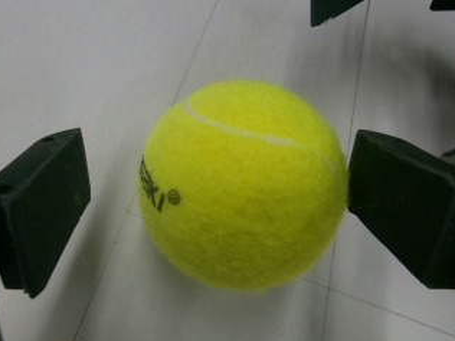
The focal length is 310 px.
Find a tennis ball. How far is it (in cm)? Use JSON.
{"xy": [242, 179], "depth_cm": 7.5}
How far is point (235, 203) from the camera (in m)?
0.07
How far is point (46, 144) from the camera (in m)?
0.08
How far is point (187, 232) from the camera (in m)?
0.08
